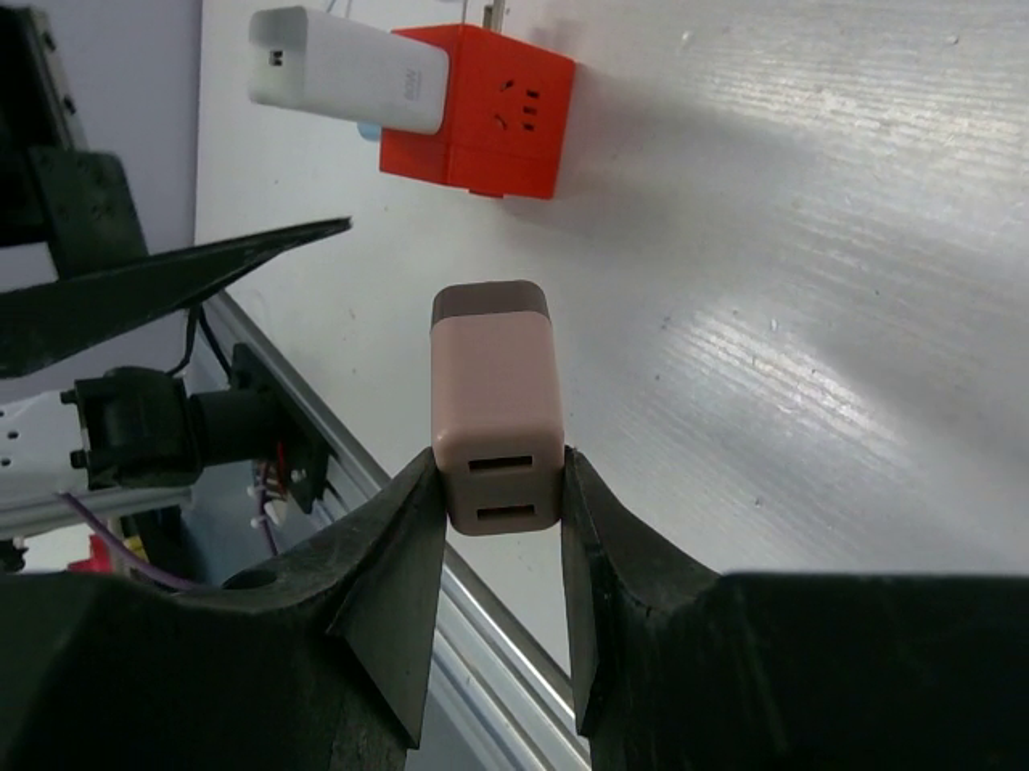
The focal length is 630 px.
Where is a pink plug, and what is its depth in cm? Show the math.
Pixel: (496, 402)
Opposite edges: (431, 408), (560, 408)
Apparent size = 560 − 431 = 129 px
Physical size ≈ 2.5 cm
Distance from the camera = focal length × physical size ÷ apparent size = 630 × 2.5 ÷ 129 = 12.2 cm
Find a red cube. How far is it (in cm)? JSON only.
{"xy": [483, 106], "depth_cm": 24.4}
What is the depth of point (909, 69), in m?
0.174
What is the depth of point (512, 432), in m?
0.120
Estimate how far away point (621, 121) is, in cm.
25.0
